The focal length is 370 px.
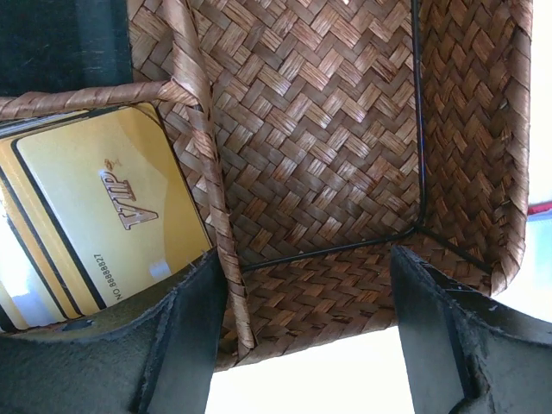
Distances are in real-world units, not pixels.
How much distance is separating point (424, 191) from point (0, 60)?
0.670ft

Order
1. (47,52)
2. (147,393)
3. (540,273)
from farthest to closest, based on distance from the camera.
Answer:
(540,273) → (47,52) → (147,393)

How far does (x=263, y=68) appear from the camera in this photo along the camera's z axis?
0.18 meters

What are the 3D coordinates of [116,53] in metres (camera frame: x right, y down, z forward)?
(-0.066, -0.064, 0.161)

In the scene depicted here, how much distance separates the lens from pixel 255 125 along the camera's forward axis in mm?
186

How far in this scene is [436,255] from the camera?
0.17m

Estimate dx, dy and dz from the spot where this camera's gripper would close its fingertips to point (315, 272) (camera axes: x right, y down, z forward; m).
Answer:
(0.006, 0.013, 0.039)

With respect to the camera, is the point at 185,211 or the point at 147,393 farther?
the point at 185,211

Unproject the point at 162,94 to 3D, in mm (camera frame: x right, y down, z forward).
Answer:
(-31, -31, 104)

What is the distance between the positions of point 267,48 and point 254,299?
4.59 inches

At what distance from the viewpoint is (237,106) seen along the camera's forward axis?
0.18 metres

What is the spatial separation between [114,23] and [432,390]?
0.18 m

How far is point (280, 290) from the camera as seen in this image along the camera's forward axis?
0.17 m

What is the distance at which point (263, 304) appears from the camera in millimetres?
163

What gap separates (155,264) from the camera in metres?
0.19

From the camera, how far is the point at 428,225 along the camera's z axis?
0.667 ft

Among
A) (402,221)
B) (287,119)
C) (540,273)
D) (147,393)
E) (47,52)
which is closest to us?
(147,393)

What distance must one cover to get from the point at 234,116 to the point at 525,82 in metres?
0.12

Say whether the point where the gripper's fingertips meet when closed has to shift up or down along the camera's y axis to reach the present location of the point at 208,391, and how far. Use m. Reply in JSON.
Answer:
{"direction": "down", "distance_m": 0.039}

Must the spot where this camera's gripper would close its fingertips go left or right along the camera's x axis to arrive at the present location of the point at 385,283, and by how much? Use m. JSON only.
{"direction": "right", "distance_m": 0.035}

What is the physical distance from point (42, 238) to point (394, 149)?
0.17 m

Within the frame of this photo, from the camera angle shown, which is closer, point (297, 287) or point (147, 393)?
point (147, 393)

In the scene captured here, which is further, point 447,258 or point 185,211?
point 185,211

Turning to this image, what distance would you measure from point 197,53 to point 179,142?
0.271 feet

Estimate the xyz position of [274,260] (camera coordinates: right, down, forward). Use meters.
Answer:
(0.000, 0.029, 0.205)

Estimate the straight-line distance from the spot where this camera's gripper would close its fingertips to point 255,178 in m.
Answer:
0.06

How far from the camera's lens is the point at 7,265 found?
17.2 cm
